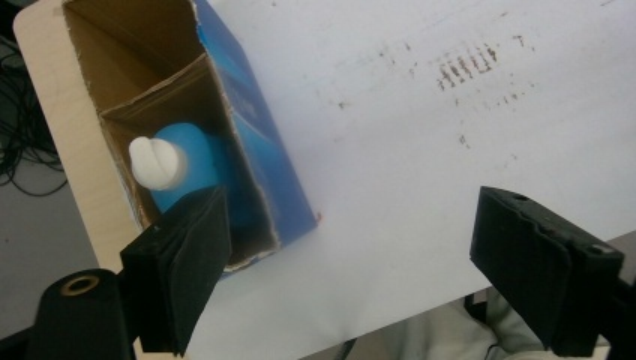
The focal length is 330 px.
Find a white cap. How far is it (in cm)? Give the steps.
Pixel: (156, 161)
Edge pixels: (158, 138), (158, 189)
Apparent size = 189 - 138 = 51 px
Physical size ≈ 3.3 cm
Depth = focal length · physical size / apparent size = 330 · 3.3 / 51 = 21.4 cm
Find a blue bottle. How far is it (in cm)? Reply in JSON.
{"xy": [191, 165], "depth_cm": 22.7}
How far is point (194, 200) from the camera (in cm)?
8.8
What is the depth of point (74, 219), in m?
1.13
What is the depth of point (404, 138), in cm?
37.6
